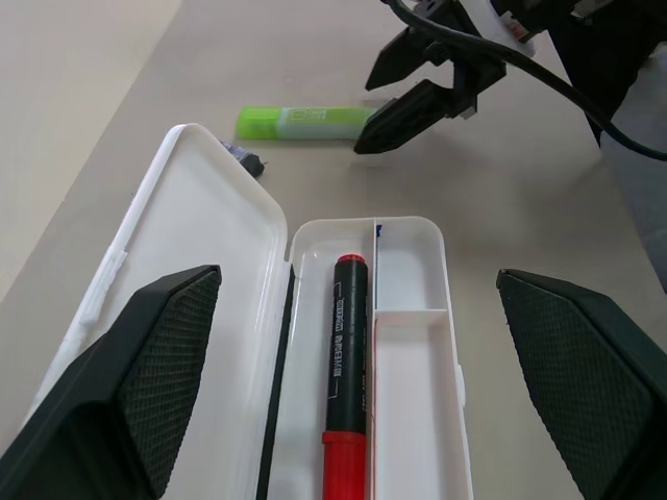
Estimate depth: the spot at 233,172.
21.9 centimeters
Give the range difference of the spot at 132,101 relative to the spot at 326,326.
17.5 centimeters
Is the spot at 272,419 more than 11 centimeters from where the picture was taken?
yep
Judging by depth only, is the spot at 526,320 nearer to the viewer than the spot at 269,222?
yep
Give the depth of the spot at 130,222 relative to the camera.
15.4 centimeters
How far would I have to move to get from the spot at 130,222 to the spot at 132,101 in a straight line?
30.2 centimeters
